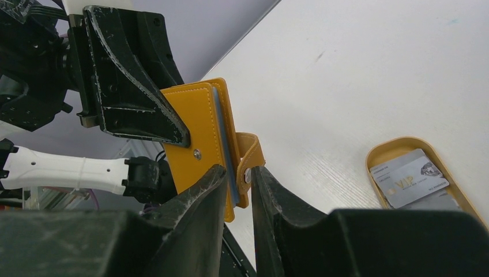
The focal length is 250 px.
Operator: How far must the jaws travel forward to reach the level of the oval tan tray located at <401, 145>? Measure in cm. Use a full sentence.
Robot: The approach-axis offset between the TCP and the oval tan tray located at <401, 145> is 17.8 cm.
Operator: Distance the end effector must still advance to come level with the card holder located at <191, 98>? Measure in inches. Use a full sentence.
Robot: The card holder located at <191, 98> lies ahead of the gripper tips, along the gripper axis, by 2.2 in.
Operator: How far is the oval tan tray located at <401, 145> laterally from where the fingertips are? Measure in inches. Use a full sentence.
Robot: Measured left/right from the fingertips, the oval tan tray located at <401, 145> sits 10.8 in to the right.
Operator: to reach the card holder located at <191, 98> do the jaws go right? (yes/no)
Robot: no
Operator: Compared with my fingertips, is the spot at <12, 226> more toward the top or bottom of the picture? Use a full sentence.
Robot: The spot at <12, 226> is nearer the bottom of the picture than the fingertips.
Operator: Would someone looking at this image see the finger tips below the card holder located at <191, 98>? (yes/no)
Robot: Yes.
